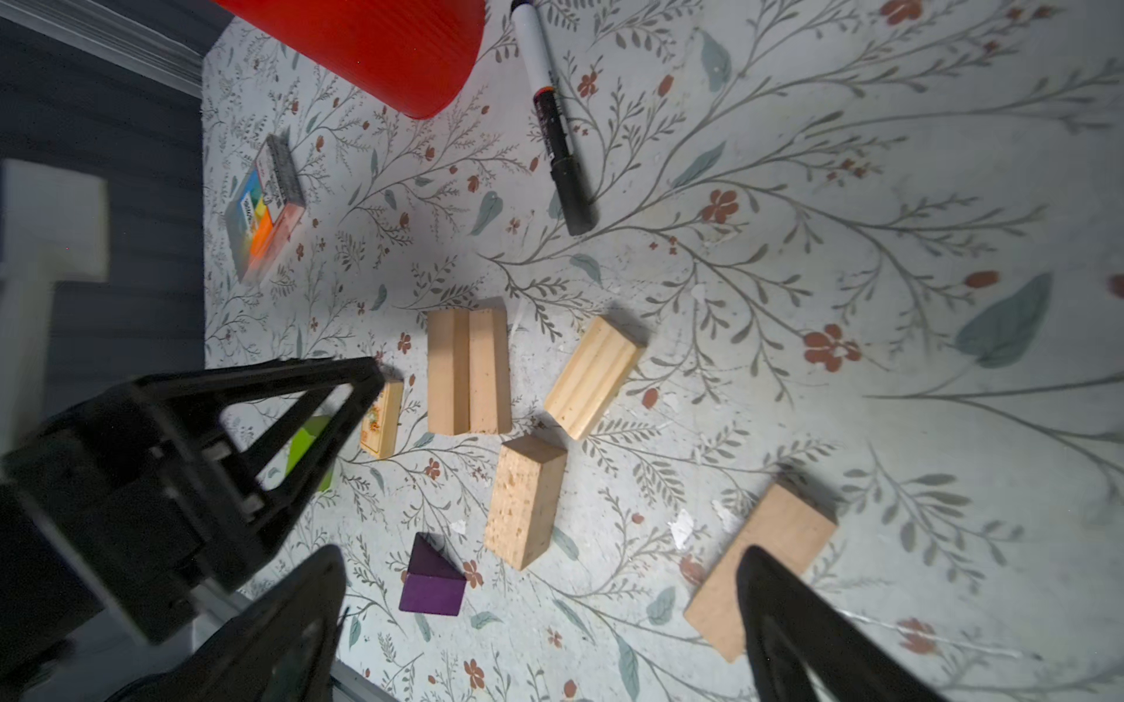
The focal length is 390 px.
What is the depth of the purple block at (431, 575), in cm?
26.9
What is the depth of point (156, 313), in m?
0.595
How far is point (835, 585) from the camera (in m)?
0.162
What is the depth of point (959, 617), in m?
0.141
